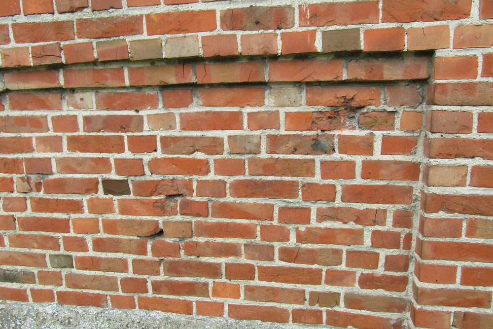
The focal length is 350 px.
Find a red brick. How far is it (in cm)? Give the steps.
Location: (389, 68)
Edges: (347, 70), (427, 67)
Size in the image = √((427 - 347)² + (70 - 67)²) = 80 px
True size ≈ 23.5 cm
Depth = focal length · true size / size in the image = 350 · 23.5 / 80 = 102.8 cm
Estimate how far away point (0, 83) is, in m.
1.17
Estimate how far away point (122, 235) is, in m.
1.22
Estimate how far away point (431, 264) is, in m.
1.04
